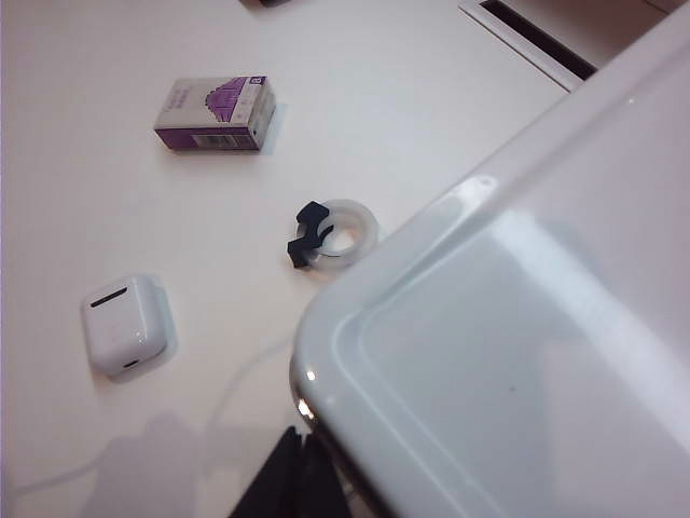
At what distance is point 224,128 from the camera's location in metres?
0.344

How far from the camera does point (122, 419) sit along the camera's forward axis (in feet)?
0.871

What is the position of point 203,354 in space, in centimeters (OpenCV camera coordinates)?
(-8.4, 5.5, 27.8)

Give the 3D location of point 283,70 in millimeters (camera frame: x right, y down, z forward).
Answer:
(-57, -155, 410)

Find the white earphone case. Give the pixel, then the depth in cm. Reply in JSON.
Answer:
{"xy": [124, 325], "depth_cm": 27.2}

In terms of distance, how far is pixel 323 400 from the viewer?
8.9cm

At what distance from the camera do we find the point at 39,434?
0.269m

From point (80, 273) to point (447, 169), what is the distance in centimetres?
25.2

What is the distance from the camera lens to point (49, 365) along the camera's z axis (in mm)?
292

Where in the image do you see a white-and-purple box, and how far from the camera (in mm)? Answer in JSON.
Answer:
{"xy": [212, 110], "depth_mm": 351}

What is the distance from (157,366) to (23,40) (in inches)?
17.70

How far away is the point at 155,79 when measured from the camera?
436mm

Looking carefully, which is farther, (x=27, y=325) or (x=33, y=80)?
(x=33, y=80)

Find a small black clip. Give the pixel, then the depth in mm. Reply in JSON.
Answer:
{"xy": [306, 235], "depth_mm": 288}

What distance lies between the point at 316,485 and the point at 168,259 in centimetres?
26.7

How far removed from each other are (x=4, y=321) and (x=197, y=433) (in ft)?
0.543

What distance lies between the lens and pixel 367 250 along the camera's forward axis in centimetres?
28.4

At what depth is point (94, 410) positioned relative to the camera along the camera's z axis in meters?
0.271

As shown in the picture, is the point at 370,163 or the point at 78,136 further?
the point at 78,136

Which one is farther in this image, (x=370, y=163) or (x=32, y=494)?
(x=370, y=163)
